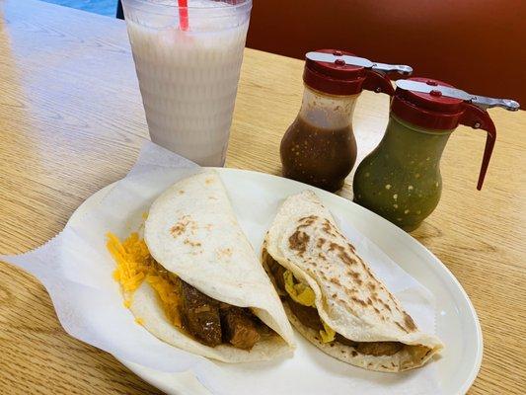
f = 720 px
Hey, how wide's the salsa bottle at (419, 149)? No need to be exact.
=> 90 millimeters
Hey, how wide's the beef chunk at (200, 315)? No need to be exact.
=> 28 millimeters
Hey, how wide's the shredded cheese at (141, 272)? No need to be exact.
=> 39 millimeters
